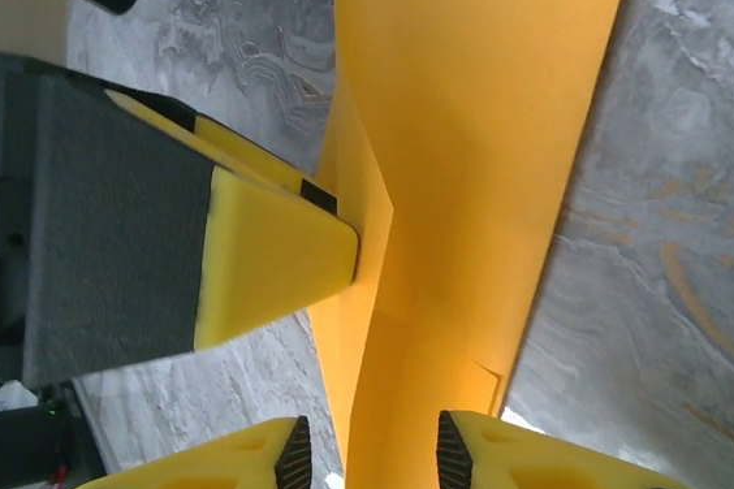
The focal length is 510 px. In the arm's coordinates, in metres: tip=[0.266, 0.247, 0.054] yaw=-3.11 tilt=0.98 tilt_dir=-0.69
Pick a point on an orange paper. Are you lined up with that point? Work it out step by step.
Orange paper: at (469, 63)
Where the gripper would land, going straight down: (502, 407)
Offset right in the image ≈ 0.000 m
Offset up in the image ≈ 0.086 m
Image right, in the arm's axes = (cos(yaw), sin(yaw)) = (cos(-3.11), sin(-3.11)) = (-1.000, -0.032)
Image up, in the arm's axes = (-sin(yaw), cos(yaw)) = (0.032, -1.000)
Move = offset right × image right + offset up × image up = 0.000 × (-1.000, -0.032) + 0.086 × (0.032, -1.000) = (0.003, -0.086) m
Goal = tip + move = (0.266, 0.247) + (0.003, -0.086) = (0.269, 0.161) m
Length of the move = √(0.003² + (-0.086)²) = 0.086 m
Lined up (within 0.02 m)? 0.086 ≥ 0.02, so no
